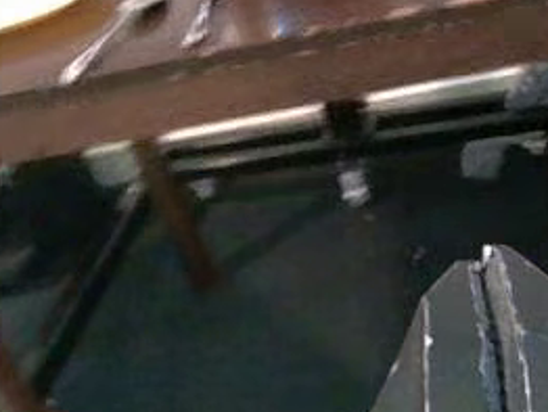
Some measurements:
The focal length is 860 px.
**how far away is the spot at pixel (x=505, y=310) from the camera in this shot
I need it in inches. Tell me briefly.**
Measured from the camera, the spot at pixel (x=505, y=310) is 3.5 inches away.

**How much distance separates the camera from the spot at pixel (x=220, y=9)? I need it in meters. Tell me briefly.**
The camera sees the spot at pixel (x=220, y=9) at a depth of 0.745 meters.

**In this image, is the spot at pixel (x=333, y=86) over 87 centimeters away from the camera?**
no

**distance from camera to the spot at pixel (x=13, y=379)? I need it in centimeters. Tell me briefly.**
From where the picture was taken, the spot at pixel (x=13, y=379) is about 91.9 centimeters away.

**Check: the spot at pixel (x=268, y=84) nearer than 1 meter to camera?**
yes

